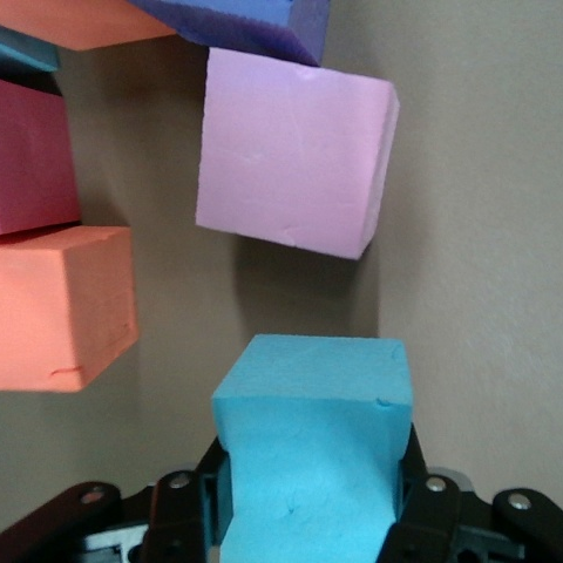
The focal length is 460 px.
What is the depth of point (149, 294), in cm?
23.5
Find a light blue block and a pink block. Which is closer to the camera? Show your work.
Light blue block: at (312, 409), depth ≈ 12.3 cm
Pink block: at (296, 141), depth ≈ 14.9 cm
Depths: 12.3 < 14.9
Closer: light blue block
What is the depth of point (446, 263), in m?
0.212
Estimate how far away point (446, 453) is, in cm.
23.6
